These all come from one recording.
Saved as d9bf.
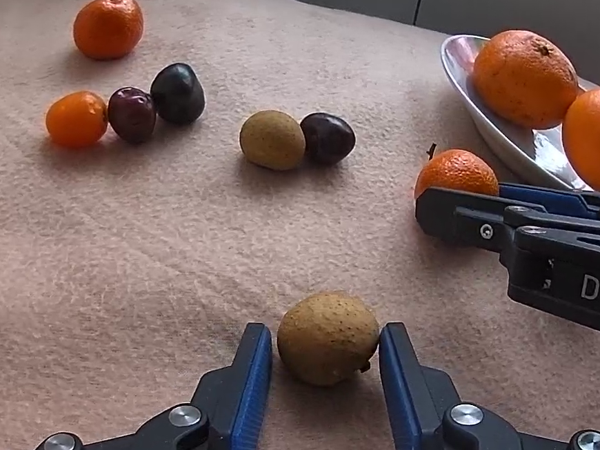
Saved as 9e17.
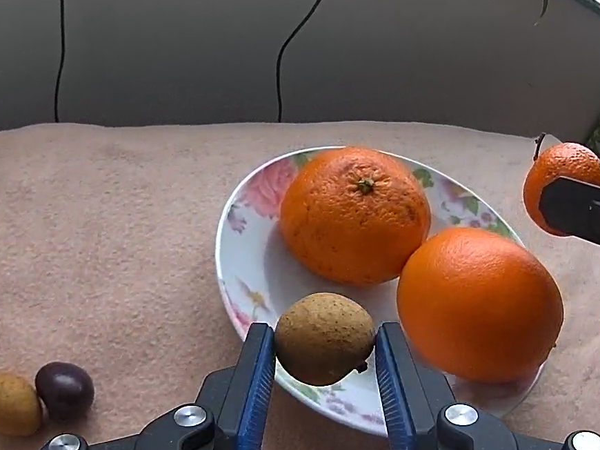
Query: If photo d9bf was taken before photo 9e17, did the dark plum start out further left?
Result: no
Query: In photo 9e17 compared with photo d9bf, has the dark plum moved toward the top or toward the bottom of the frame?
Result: toward the bottom
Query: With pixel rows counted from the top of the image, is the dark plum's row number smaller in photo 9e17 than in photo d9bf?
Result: no
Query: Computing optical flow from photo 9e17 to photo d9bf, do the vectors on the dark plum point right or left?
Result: right
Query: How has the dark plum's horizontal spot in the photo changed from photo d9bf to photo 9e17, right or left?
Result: left
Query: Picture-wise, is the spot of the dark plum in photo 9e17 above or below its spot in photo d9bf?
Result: below
